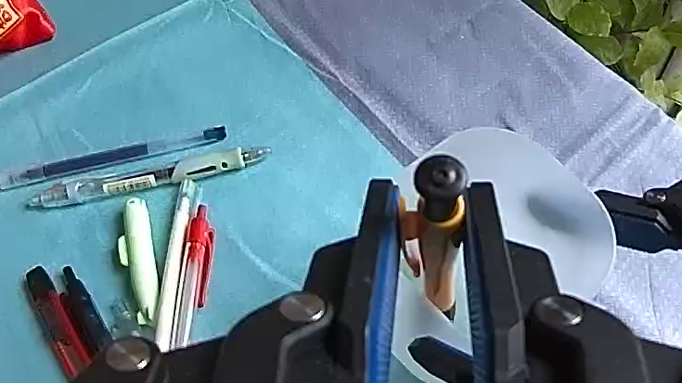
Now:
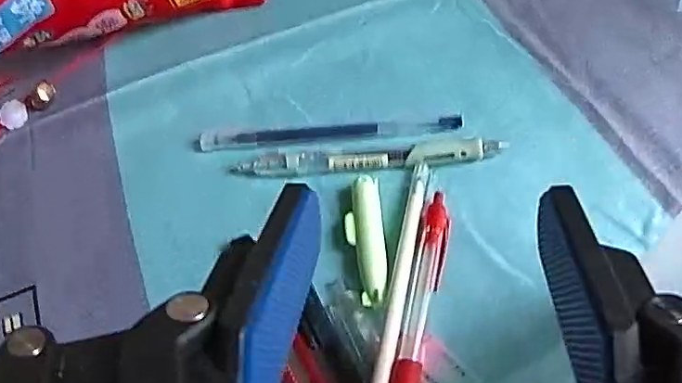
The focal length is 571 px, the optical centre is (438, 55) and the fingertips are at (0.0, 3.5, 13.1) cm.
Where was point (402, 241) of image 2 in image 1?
[168, 258]
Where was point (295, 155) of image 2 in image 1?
[74, 184]
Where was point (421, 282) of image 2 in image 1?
[185, 297]
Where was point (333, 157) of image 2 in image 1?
[107, 182]
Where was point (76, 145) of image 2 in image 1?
out of view
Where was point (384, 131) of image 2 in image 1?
[154, 150]
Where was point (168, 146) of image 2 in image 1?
out of view
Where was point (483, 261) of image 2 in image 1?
[249, 270]
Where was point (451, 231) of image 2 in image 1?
[215, 243]
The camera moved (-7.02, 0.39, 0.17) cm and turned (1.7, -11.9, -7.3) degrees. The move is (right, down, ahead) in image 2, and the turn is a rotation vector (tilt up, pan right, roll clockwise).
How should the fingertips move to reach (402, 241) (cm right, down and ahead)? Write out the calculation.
Same point in image 1: (168, 258)
Lens distortion: too large to triangulate
Depth ≈ 24.9 cm
Right of the camera ≈ -1.6 cm
Down from the camera ≈ 8.4 cm
Offset = (right, down, depth) − fingertips = (-1.6, 8.4, 24.9) − (0.0, 3.5, 13.1) = (-1.6, 4.9, 11.8) cm
Between the fingers? no
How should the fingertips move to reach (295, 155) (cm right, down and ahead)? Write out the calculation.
Same point in image 1: (74, 184)
Lens distortion: too large to triangulate
Depth ≈ 28.1 cm
Right of the camera ≈ -7.3 cm
Down from the camera ≈ 5.1 cm
Offset = (right, down, depth) − fingertips = (-7.3, 5.1, 28.1) − (0.0, 3.5, 13.1) = (-7.3, 1.6, 15.0) cm
Between the fingers? no
